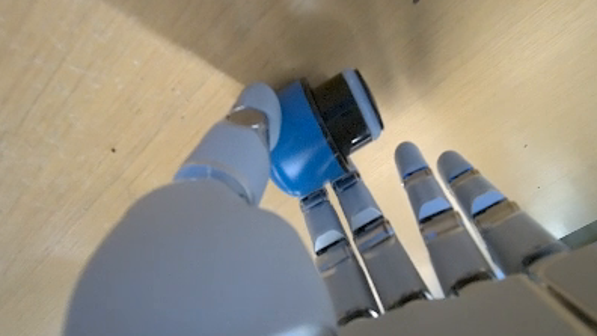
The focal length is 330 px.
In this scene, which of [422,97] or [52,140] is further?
[422,97]

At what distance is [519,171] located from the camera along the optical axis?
13.87 inches

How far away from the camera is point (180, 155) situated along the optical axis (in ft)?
0.561

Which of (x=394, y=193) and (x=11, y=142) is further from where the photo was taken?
(x=394, y=193)

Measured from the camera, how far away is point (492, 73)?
20.4 cm

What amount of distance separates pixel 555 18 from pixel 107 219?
267mm

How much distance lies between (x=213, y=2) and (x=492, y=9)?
132 millimetres

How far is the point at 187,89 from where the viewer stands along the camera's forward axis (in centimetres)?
14.5

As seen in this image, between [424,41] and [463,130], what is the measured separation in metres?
0.104

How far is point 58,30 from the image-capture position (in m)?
0.115

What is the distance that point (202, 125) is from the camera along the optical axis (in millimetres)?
162

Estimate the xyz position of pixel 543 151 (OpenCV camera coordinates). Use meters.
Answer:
(0.255, -0.015, 0.332)

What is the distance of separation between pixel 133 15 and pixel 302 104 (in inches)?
2.34

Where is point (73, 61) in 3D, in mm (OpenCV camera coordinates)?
(-74, -32, 123)

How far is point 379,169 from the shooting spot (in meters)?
0.247

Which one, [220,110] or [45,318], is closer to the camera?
[220,110]

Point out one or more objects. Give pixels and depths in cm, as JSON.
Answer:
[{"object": "blue cap", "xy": [320, 130], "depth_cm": 12.6}]

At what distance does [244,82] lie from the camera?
0.151 metres
